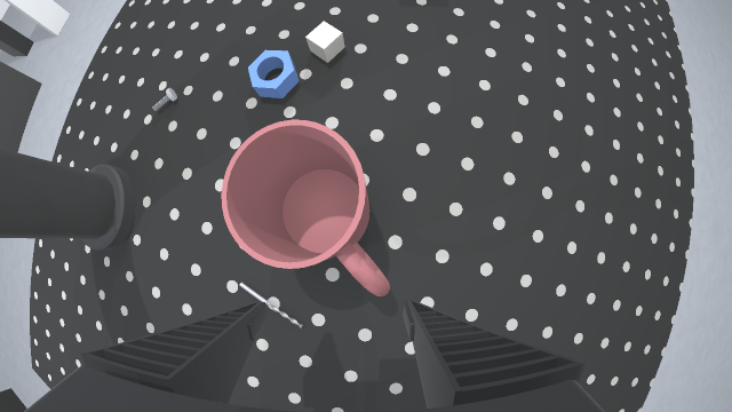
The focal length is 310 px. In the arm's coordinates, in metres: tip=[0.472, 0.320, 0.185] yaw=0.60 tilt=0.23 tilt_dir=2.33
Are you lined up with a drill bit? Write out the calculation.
Drill bit: pixel (273, 307)
Going straight down, the gripper lands at: (352, 279)
Gap right in the picture ≈ -0.064 m
Gap up in the picture ≈ -0.023 m
Picture right, in the arm's axes = (cos(yaw), sin(yaw)) = (cos(0.60), sin(0.60)) = (0.825, 0.565)
Picture up, in the arm's axes = (-sin(yaw), cos(yaw)) = (-0.565, 0.825)
Move = gap right · picture right + gap up · picture up = -0.064 · (0.825, 0.565) + (-0.023) · (-0.565, 0.825) = (-0.040, -0.055) m
New position = tip + move = (0.472, 0.320) + (-0.040, -0.055) = (0.432, 0.265) m
Distance to move = √((-0.040)² + (-0.055)²) = 0.068 m
Lined up (within 0.02 m)? 0.068 ≥ 0.02, so no
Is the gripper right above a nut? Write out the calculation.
Nut: pixel (267, 66)
Going straight down, the gripper lands at: (352, 279)
Gap right in the picture ≈ -0.073 m
Gap up in the picture ≈ 0.188 m
Picture right, in the arm's axes = (cos(yaw), sin(yaw)) = (cos(0.60), sin(0.60)) = (0.825, 0.565)
Picture up, in the arm's axes = (-sin(yaw), cos(yaw)) = (-0.565, 0.825)
Move = gap right · picture right + gap up · picture up = -0.073 · (0.825, 0.565) + 0.188 · (-0.565, 0.825) = (-0.166, 0.114) m
New position = tip + move = (0.472, 0.320) + (-0.166, 0.114) = (0.306, 0.434) m
Distance to move = √((-0.166)² + 0.114²) = 0.201 m
Lined up (within 0.02 m)? 0.201 ≥ 0.02, so no
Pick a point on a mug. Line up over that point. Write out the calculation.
Mug: pixel (300, 200)
Going straight down, the gripper lands at: (352, 279)
Gap right in the picture ≈ -0.039 m
Gap up in the picture ≈ 0.063 m
Picture right, in the arm's axes = (cos(yaw), sin(yaw)) = (cos(0.60), sin(0.60)) = (0.825, 0.565)
Picture up, in the arm's axes = (-sin(yaw), cos(yaw)) = (-0.565, 0.825)
Move = gap right · picture right + gap up · picture up = -0.039 · (0.825, 0.565) + 0.063 · (-0.565, 0.825) = (-0.068, 0.030) m
New position = tip + move = (0.472, 0.320) + (-0.068, 0.030) = (0.404, 0.350) m
Distance to move = √((-0.068)² + 0.030²) = 0.074 m
Already lined up (within 0.02 m)? 0.074 ≥ 0.02, so no
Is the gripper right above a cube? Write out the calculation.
Cube: pixel (325, 41)
Going straight down, the gripper lands at: (352, 279)
Gap right in the picture ≈ -0.017 m
Gap up in the picture ≈ 0.198 m
Picture right, in the arm's axes = (cos(yaw), sin(yaw)) = (cos(0.60), sin(0.60)) = (0.825, 0.565)
Picture up, in the arm's axes = (-sin(yaw), cos(yaw)) = (-0.565, 0.825)
Move = gap right · picture right + gap up · picture up = -0.017 · (0.825, 0.565) + 0.198 · (-0.565, 0.825) = (-0.126, 0.154) m
New position = tip + move = (0.472, 0.320) + (-0.126, 0.154) = (0.346, 0.474) m
Distance to move = √((-0.126)² + 0.154²) = 0.199 m
Lined up (within 0.02 m)? 0.199 ≥ 0.02, so no
